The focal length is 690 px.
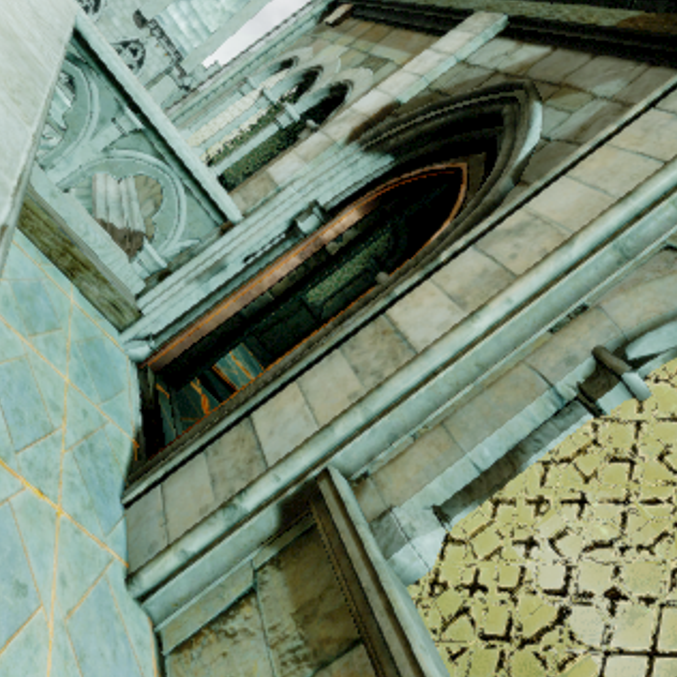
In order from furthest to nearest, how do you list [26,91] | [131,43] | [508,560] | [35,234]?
1. [131,43]
2. [508,560]
3. [35,234]
4. [26,91]

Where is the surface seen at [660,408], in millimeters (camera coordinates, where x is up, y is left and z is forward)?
(-238, -1230, 2826)

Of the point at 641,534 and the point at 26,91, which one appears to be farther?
the point at 641,534

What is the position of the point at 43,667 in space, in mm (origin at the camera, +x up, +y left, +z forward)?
(-1062, 988, 2490)

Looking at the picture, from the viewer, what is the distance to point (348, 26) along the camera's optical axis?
26.0 feet

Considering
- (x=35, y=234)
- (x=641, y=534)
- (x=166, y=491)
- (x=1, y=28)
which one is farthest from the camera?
(x=641, y=534)

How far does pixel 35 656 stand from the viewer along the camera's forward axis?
8.13 ft

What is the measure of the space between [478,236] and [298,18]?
22.2ft

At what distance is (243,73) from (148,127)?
4.50 m

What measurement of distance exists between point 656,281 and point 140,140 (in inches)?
142

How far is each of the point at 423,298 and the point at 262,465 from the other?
3.65 ft

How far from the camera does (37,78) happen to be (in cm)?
139

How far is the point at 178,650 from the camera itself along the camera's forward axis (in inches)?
123

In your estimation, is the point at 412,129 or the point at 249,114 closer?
the point at 412,129

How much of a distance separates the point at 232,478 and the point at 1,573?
110 cm

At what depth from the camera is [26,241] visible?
463cm

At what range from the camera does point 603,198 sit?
10.7ft

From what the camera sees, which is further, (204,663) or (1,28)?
(204,663)

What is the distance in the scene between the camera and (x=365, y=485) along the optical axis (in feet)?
10.3

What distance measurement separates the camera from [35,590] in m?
2.66

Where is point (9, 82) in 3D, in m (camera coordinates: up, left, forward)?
(0.46, 0.59, 1.14)

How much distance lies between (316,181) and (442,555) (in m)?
3.11

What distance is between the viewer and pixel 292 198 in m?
5.19
